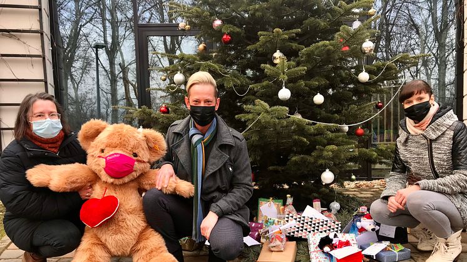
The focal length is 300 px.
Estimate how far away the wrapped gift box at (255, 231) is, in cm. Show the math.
Endpoints: (261, 223), (258, 241)
Real size ≈ 17.0 cm
Size in pixels = √((261 − 258)² + (241 − 223)²) = 18 px
Distance = focal length × real size / size in pixels = 300 × 17.0 / 18 = 283.3 cm
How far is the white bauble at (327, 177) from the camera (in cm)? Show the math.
Endpoints: (327, 168), (327, 184)
Real size ≈ 14.5 cm
Size in pixels = 184 − 168 = 16 px
Distance = focal length × real size / size in pixels = 300 × 14.5 / 16 = 271.9 cm
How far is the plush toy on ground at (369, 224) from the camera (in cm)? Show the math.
Endpoints: (363, 215), (375, 231)
Real size ≈ 17.2 cm
Size in pixels = √((375 − 363)² + (231 − 215)²) = 20 px
Distance = focal length × real size / size in pixels = 300 × 17.2 / 20 = 258.0 cm
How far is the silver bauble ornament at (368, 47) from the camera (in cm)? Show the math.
Endpoints: (367, 39), (367, 54)
Real size ≈ 14.2 cm
Size in pixels = 54 − 39 = 15 px
Distance = focal length × real size / size in pixels = 300 × 14.2 / 15 = 284.0 cm
